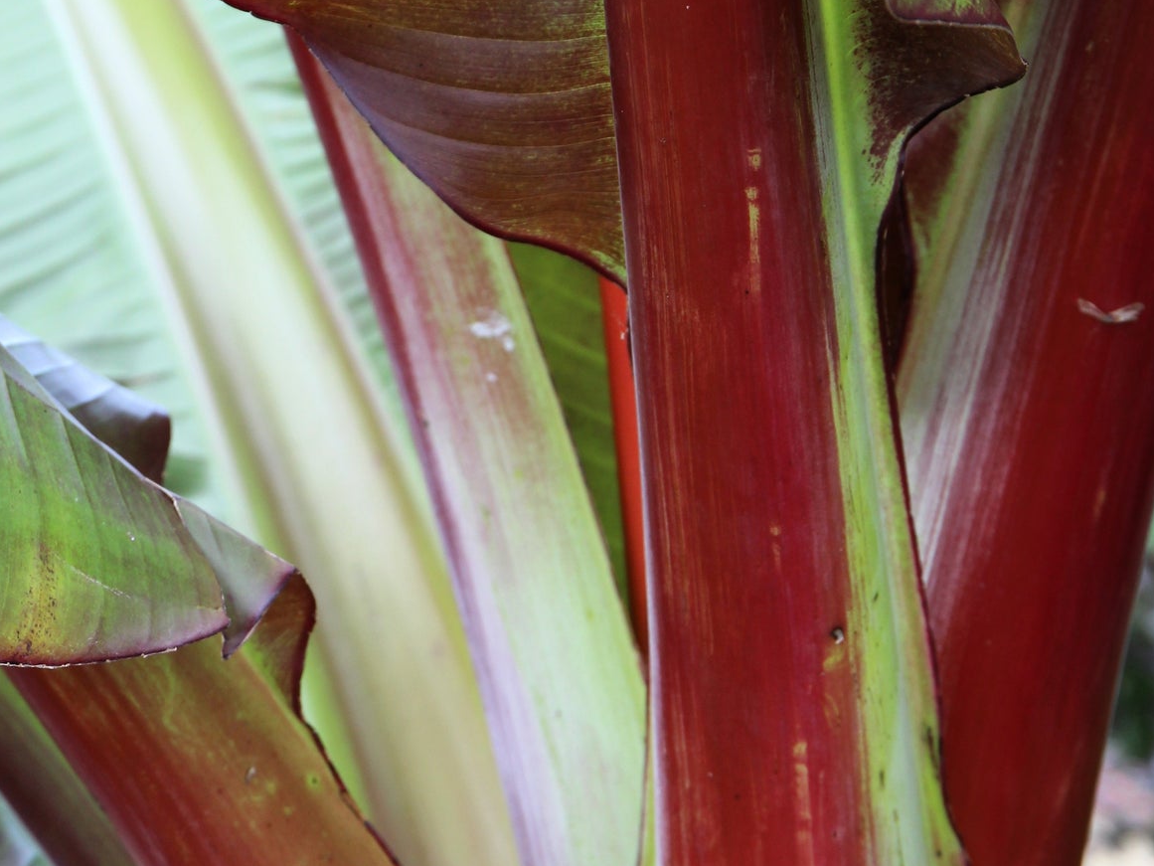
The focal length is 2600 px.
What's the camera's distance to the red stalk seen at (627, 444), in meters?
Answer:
Roughly 1.074 m from the viewpoint.
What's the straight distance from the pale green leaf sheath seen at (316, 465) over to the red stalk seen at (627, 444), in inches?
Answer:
The distance is about 6.3 in.
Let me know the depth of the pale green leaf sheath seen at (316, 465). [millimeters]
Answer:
Close to 1152 mm.
